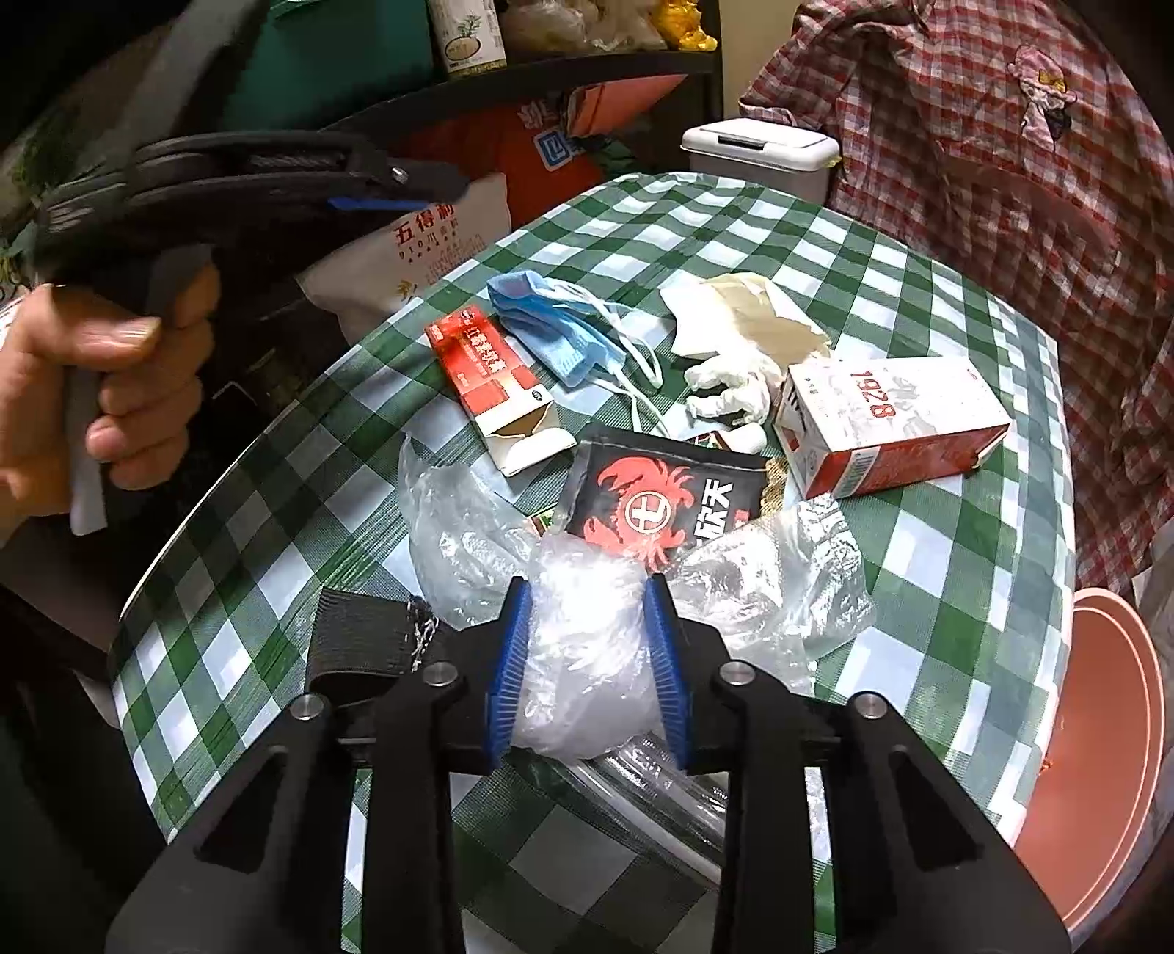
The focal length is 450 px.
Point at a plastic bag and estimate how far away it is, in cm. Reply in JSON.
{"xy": [470, 541], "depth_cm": 14.2}
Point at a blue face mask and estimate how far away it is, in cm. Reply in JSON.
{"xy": [540, 310], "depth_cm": 22.8}
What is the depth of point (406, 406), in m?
0.24
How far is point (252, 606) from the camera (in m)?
0.17
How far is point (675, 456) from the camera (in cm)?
18.0
